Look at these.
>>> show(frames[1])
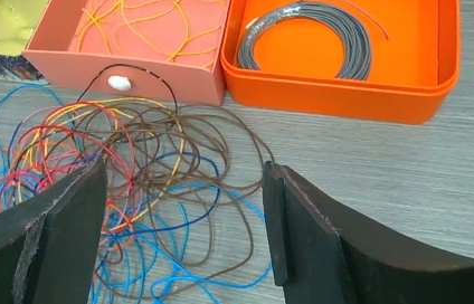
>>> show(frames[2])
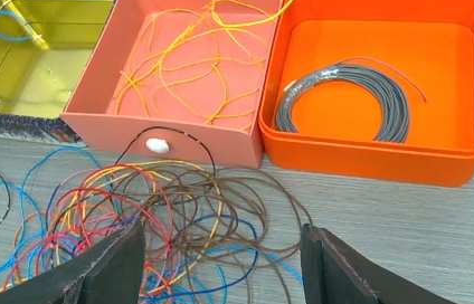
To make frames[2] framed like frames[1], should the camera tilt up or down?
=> down
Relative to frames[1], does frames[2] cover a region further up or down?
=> up
